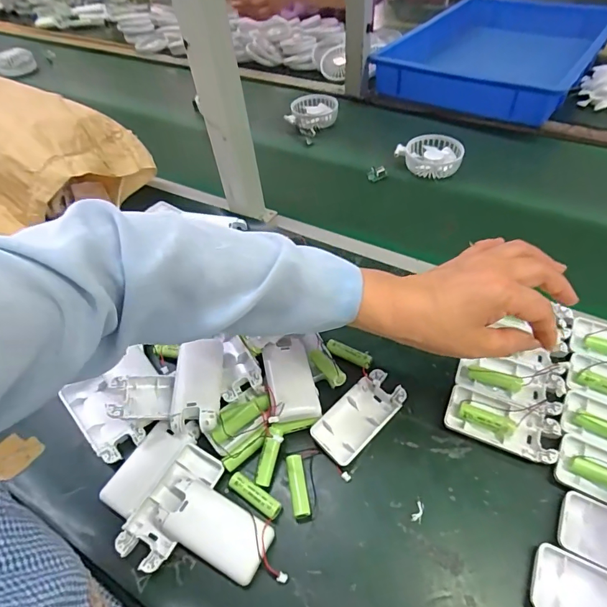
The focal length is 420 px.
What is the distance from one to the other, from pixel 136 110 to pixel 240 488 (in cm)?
87.9

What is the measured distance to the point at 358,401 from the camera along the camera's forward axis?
1.327 ft

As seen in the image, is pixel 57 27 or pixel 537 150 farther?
pixel 57 27

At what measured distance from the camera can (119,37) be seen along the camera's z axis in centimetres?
116.1

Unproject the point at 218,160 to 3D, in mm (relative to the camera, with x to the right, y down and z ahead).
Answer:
(-110, -187, 541)

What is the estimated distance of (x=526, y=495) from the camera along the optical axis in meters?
0.347

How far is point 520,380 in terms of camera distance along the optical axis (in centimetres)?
39.2

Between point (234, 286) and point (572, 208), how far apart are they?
20.91 inches

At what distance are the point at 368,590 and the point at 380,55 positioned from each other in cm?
84.2

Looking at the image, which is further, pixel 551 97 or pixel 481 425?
pixel 551 97

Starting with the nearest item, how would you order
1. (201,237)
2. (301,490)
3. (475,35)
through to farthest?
(201,237) → (301,490) → (475,35)

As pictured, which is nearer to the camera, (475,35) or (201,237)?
(201,237)

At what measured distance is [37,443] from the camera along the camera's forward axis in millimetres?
420

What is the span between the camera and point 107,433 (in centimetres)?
40.5

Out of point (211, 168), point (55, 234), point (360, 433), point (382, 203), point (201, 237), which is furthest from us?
point (211, 168)

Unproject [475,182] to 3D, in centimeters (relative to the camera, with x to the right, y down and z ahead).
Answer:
(27.0, -19.0, 64.0)

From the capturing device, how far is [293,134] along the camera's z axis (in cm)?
78.3

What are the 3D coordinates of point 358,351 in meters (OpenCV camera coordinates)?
(0.058, 0.049, 0.436)

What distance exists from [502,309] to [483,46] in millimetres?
948

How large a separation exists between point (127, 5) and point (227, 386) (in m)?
1.345

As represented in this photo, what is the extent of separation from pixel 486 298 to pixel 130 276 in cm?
24.6

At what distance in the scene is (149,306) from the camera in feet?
0.981

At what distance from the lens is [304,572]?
0.331m
